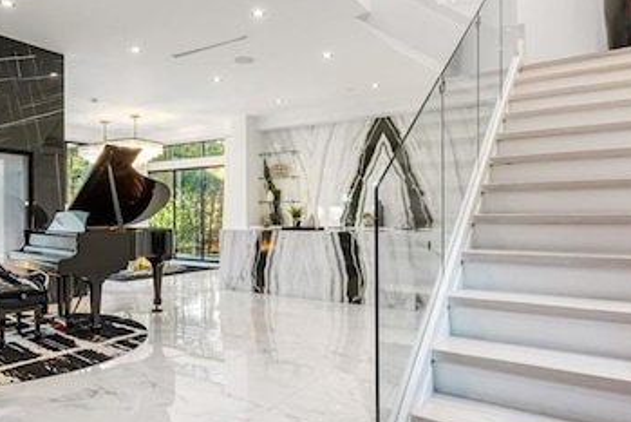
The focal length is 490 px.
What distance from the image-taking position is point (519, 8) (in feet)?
21.0

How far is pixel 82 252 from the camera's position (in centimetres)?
415

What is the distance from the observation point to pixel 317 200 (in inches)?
406

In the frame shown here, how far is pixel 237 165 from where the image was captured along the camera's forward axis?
33.8 feet

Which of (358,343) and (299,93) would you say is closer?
(358,343)

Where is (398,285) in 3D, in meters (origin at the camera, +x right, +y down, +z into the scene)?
(0.36, 0.34, 2.32)

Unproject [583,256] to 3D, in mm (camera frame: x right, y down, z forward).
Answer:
(1255, 222, 2540)

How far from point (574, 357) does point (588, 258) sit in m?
0.57

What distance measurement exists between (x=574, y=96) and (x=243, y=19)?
3231mm

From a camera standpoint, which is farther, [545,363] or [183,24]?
[183,24]

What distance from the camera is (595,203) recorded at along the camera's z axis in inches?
118

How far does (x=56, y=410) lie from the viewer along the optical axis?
267 centimetres

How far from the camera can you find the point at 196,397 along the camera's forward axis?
2973 millimetres

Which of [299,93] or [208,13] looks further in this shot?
[299,93]

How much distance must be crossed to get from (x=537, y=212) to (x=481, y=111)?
99 centimetres

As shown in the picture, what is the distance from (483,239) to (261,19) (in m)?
3.58

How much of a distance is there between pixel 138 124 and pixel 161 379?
8.54m

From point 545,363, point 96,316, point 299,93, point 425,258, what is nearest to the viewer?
point 545,363

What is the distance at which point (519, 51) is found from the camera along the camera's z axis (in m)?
5.30

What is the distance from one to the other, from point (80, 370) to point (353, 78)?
611 centimetres

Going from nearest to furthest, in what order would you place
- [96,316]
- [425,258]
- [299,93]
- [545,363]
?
[545,363]
[425,258]
[96,316]
[299,93]

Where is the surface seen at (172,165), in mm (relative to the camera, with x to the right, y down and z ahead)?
(-3801, -1175, 12416)

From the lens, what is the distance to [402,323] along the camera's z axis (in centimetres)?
217
